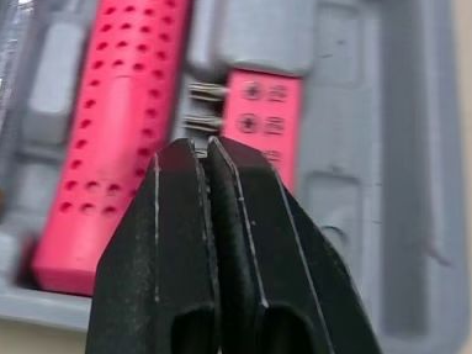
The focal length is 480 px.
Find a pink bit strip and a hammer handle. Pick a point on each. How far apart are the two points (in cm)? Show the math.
Pink bit strip: at (264, 116), depth ≈ 10.9 cm
Hammer handle: at (126, 83), depth ≈ 10.8 cm
Gap in the image plane ≈ 3.2 cm
Depth gap = 10.9 − 10.8 = 0.1 cm
Straight-line distance = √(gap in the image plane² + depth gap²) = √(3.2² + 0.1²) = 3.2 cm
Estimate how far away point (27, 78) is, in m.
0.116
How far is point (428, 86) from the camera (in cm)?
10.8
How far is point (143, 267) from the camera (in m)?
0.060
